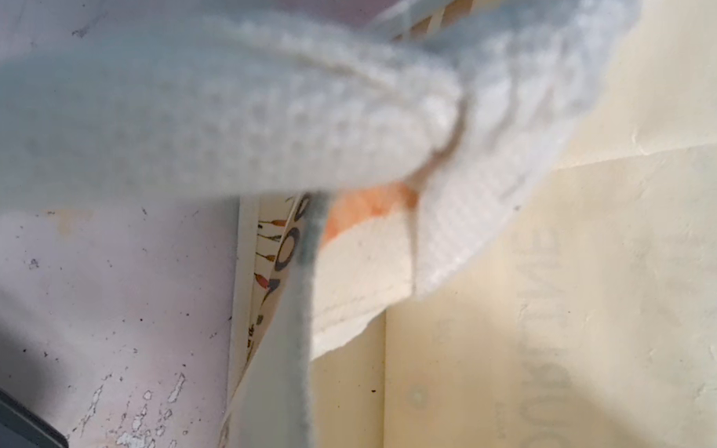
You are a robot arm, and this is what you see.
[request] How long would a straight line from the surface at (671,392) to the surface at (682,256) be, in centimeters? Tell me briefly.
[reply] The distance separating the surface at (671,392) and the surface at (682,256) is roughly 5.8 cm.
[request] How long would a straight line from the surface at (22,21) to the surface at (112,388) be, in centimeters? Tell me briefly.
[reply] The distance separating the surface at (22,21) and the surface at (112,388) is roughly 18.1 cm.
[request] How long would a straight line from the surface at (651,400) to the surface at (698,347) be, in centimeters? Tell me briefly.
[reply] The distance separating the surface at (651,400) and the surface at (698,347) is roughly 2.9 cm.
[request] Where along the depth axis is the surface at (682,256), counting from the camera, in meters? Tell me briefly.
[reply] The surface at (682,256) appears at a camera distance of 0.219 m.
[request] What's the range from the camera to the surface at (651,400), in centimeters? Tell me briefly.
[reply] The distance from the camera to the surface at (651,400) is 23.1 cm.
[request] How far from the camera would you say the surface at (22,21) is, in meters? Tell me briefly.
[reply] Looking through the camera, the surface at (22,21) is about 0.282 m away.
